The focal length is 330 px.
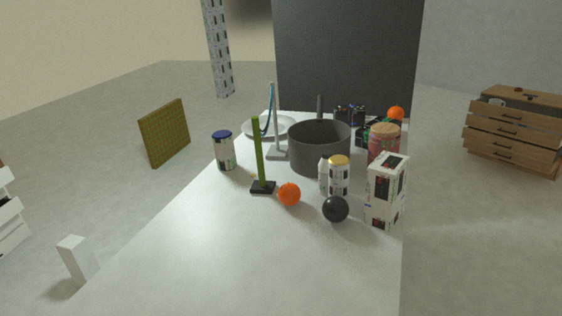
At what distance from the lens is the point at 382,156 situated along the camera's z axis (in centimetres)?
76.7

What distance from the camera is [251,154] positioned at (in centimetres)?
116.1

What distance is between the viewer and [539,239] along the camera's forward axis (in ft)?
5.688

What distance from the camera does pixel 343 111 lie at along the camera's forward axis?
4.168 feet

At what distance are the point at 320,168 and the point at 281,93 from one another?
907 millimetres

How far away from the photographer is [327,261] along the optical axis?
2.316 feet

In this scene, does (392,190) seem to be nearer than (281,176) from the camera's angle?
Yes

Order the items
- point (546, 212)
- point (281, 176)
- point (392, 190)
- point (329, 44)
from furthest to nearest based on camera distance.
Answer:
1. point (546, 212)
2. point (329, 44)
3. point (281, 176)
4. point (392, 190)

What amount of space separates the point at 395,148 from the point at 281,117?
59.2 cm

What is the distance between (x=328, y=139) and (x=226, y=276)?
0.609 meters

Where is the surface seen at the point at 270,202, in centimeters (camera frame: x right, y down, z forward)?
(-3.0, 12.4, 90.5)

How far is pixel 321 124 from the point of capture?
1.113 m

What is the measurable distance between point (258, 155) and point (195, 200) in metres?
0.229

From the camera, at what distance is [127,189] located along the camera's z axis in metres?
2.464

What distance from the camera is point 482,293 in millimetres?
1475

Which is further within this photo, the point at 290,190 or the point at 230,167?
the point at 230,167

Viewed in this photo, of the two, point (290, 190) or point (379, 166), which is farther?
point (290, 190)

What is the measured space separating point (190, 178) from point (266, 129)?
1716 millimetres

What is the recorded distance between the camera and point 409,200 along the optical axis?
2100 millimetres

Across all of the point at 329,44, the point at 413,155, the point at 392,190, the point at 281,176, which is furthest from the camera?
the point at 413,155

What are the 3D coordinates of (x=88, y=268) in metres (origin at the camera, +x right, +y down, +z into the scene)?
(-0.949, 0.547, 1.619)

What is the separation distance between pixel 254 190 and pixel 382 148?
38.0 cm

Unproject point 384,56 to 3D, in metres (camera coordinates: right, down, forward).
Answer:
(0.456, -0.448, 1.449)
